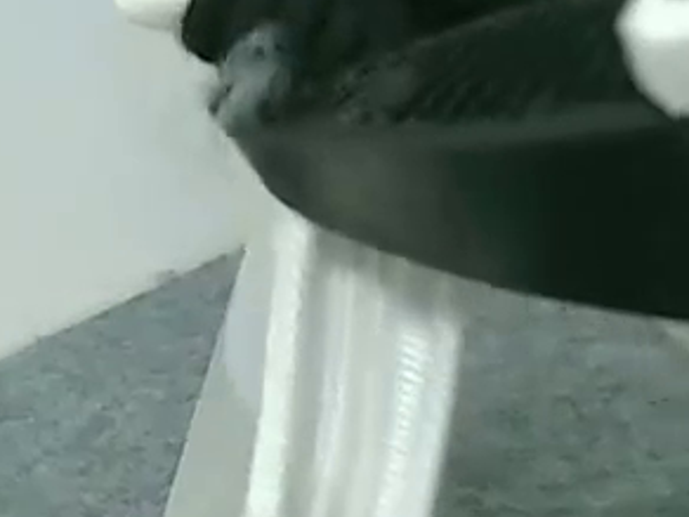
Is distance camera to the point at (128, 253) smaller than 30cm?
No.
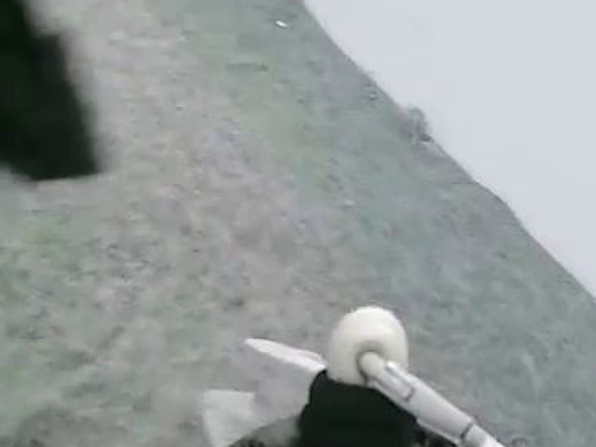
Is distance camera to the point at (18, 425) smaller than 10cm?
No.
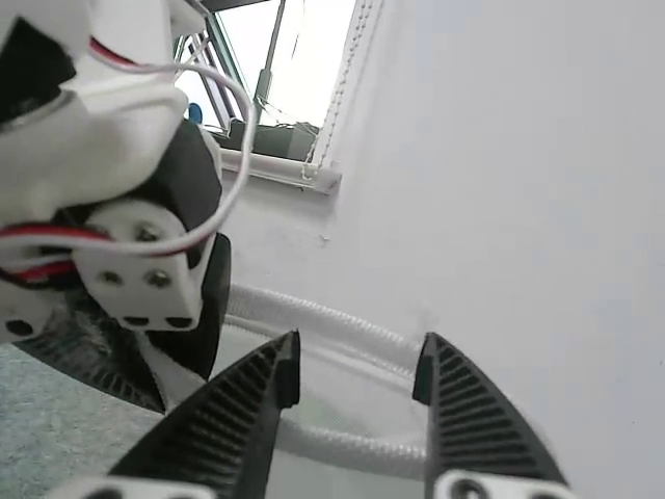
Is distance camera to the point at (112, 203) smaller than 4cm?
No.
